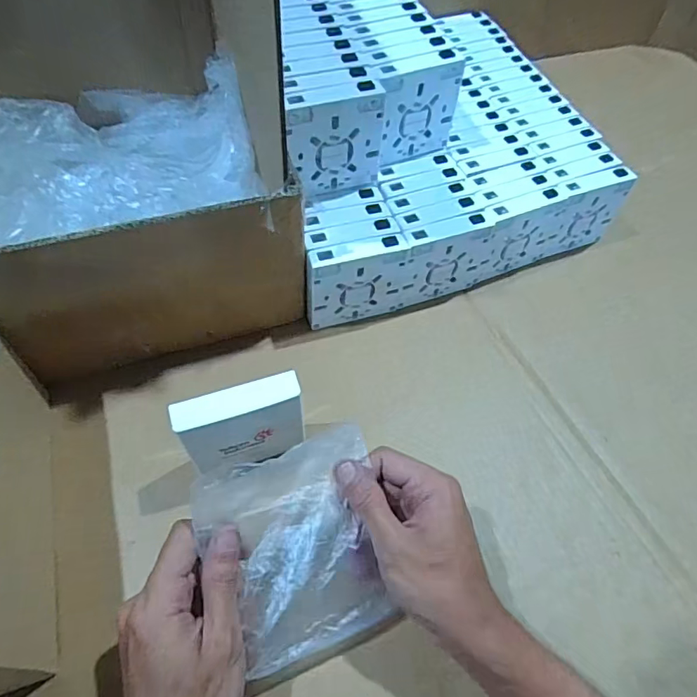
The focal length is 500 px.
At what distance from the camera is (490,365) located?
0.470 meters

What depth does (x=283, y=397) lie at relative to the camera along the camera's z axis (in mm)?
343

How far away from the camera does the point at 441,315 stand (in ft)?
1.655

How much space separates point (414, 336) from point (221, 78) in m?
0.294

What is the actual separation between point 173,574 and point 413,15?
501 millimetres

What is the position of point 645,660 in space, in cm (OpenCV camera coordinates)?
(20.1, 21.2, 34.1)

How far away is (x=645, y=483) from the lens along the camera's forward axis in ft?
1.339

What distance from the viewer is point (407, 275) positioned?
464 mm

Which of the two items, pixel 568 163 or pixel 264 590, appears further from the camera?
pixel 568 163

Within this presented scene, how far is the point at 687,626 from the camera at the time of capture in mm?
352

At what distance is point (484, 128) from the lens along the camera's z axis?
53.1cm

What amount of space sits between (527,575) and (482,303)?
257mm

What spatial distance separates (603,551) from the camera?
15.00 inches

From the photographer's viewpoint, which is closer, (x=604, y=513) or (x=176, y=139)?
(x=604, y=513)

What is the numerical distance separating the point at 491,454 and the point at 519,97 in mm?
403

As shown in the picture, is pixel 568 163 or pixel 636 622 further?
pixel 568 163

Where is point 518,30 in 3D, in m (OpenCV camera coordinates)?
(0.249, -0.464, 0.735)

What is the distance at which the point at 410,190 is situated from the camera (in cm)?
46.9

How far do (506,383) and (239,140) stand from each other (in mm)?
328

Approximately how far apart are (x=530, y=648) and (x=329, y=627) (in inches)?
4.56

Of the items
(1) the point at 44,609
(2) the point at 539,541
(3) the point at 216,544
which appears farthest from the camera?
(2) the point at 539,541

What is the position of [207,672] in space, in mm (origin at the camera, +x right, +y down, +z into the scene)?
(-74, 169, 263)

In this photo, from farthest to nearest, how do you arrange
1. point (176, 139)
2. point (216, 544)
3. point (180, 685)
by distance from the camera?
point (176, 139) → point (216, 544) → point (180, 685)
